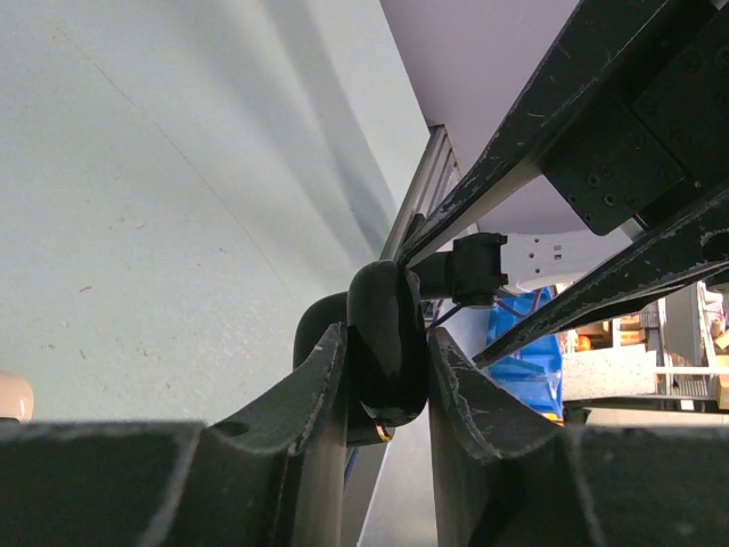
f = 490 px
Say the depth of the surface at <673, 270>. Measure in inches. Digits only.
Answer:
5.3
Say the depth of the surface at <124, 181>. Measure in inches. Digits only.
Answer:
12.7
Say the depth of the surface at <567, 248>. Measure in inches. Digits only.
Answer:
20.5
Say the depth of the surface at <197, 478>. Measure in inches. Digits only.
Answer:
1.6
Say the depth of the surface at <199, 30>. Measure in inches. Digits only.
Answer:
15.1
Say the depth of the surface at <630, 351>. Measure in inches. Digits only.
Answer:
145.7
